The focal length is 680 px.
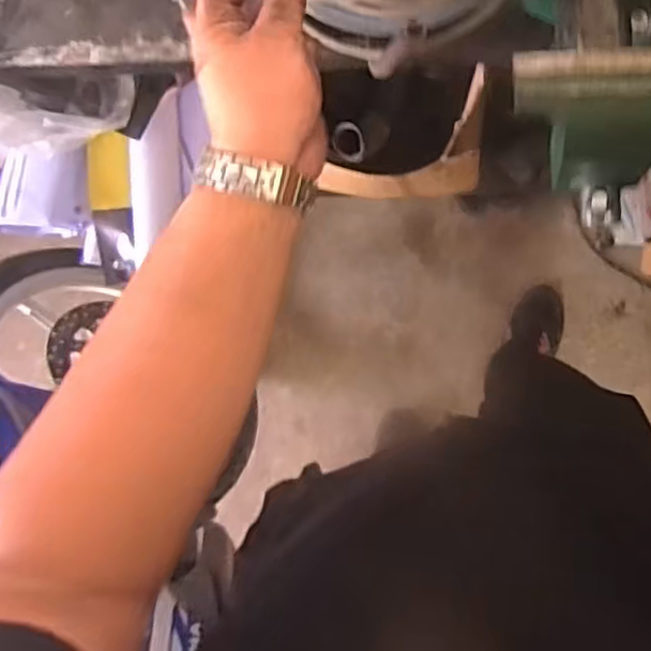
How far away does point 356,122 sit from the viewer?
2.986 feet

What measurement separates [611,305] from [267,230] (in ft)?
3.725

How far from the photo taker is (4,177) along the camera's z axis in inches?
43.15

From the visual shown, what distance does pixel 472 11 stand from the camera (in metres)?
0.514

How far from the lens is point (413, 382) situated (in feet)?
4.728

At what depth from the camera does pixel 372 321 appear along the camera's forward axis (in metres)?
1.479

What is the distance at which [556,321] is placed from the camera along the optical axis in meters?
1.362

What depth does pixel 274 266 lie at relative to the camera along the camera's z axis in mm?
379

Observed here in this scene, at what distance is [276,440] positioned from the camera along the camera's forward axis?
57.73 inches

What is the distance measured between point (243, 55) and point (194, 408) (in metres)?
0.181

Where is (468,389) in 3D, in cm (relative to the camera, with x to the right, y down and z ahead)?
(29.9, 12.7, 141.2)

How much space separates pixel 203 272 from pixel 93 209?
32.10 inches

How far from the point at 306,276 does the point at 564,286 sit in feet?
1.805

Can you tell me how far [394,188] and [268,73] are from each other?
2.055ft

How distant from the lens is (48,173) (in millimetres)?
1088

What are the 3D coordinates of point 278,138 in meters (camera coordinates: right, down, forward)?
(-0.023, -0.097, 0.350)

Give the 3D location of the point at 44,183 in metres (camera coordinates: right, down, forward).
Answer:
(-0.416, -0.223, 1.096)
